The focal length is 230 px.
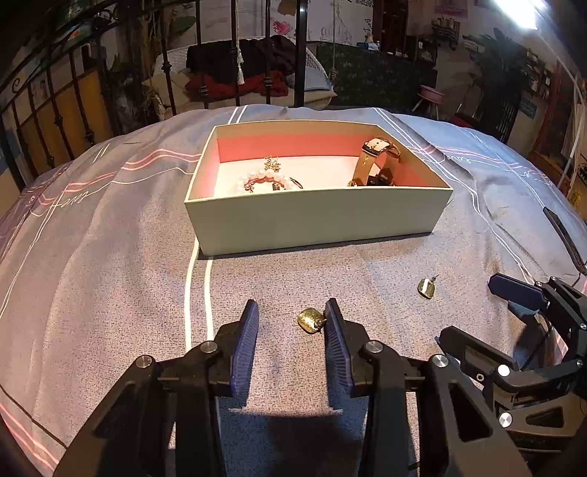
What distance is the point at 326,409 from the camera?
89 mm

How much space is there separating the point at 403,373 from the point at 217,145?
263mm

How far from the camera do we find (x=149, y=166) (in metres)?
0.232

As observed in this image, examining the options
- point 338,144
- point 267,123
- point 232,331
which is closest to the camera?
point 232,331

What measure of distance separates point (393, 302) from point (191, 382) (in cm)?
12.1

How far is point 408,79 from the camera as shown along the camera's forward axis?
194.2cm

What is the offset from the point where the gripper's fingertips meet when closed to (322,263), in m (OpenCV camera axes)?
(0.020, -0.024, 0.021)

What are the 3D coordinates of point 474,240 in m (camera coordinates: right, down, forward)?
(0.176, -0.007, 0.166)

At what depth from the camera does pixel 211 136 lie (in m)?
0.195

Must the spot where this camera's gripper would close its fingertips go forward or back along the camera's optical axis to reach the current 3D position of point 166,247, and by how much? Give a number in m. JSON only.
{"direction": "forward", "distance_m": 0.022}

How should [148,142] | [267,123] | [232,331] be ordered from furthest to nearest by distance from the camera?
[148,142]
[267,123]
[232,331]

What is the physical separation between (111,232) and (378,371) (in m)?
0.230

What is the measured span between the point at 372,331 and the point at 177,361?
10.2 cm

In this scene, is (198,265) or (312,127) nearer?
(198,265)

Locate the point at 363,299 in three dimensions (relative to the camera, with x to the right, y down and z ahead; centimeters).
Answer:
(4.4, 3.2, 13.3)

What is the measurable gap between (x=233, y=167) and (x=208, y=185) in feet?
0.224

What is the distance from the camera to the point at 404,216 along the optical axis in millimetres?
157

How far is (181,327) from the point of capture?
0.113 m

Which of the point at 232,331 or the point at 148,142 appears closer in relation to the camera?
the point at 232,331

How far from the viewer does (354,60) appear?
1.683 meters

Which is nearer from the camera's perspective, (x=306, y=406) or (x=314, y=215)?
(x=306, y=406)

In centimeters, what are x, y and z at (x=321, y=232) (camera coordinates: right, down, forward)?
(2.0, -1.0, 15.5)

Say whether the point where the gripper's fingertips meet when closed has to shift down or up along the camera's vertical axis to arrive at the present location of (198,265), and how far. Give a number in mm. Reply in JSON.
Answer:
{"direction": "up", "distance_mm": 22}

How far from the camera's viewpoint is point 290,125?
0.230 m

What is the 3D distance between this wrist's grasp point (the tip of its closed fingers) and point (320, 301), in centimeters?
1.7

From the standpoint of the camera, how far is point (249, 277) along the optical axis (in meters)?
0.142

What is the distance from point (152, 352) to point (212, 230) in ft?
0.279
